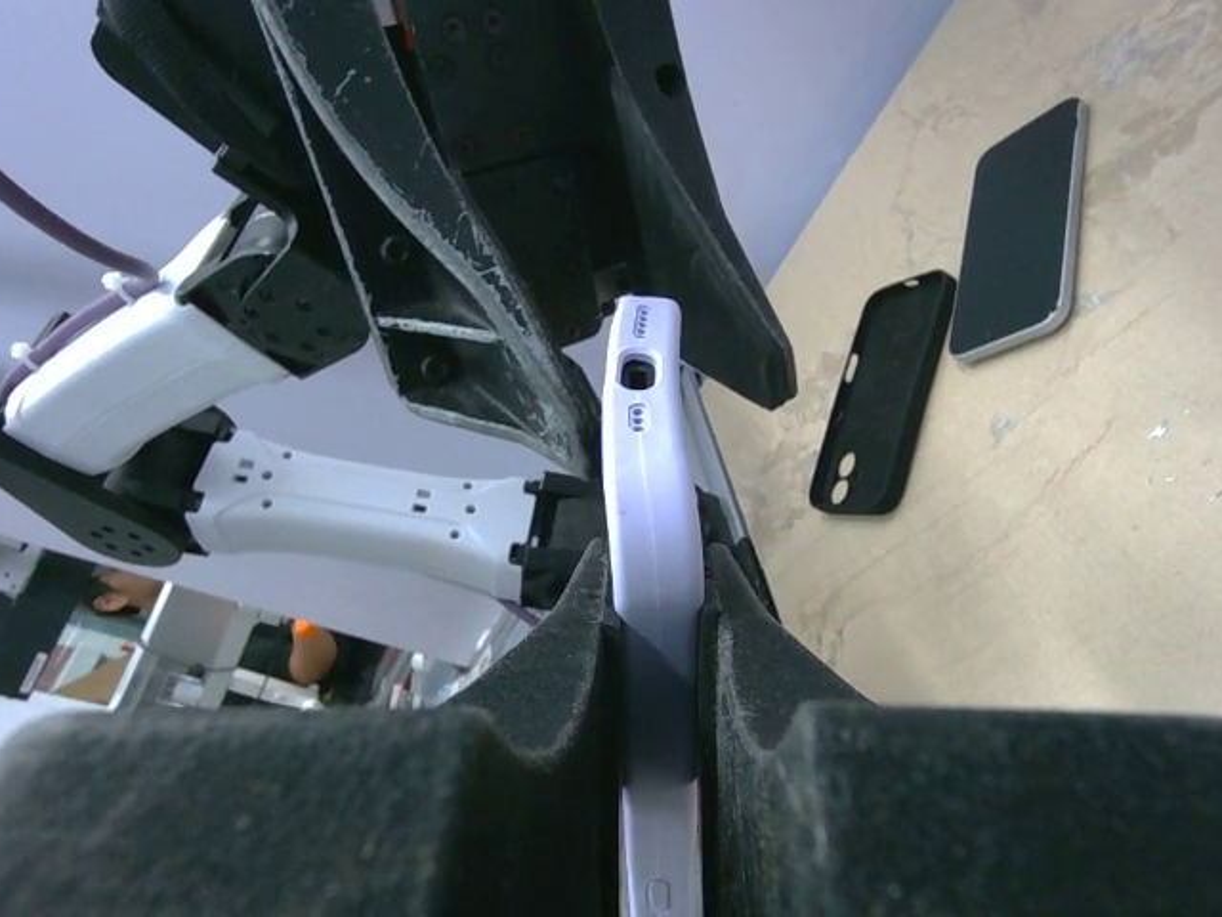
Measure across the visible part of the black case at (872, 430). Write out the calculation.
Physical size ≈ 15.4 cm
Edge pixels: (850, 515), (914, 277)
Size in the image = √((914 − 850)² + (515 − 277)²) = 246 px
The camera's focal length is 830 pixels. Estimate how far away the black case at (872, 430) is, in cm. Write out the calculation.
Distance from the camera = focal length × physical size ÷ size in the image = 830 × 15.4 ÷ 246 = 52.0 cm
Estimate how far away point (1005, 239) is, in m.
0.44
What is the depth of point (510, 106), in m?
0.20
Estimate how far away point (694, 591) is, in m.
0.10
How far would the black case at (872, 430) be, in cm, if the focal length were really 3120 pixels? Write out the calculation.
Distance from the camera = focal length × physical size ÷ size in the image = 3120 × 15.4 ÷ 246 = 195.3 cm
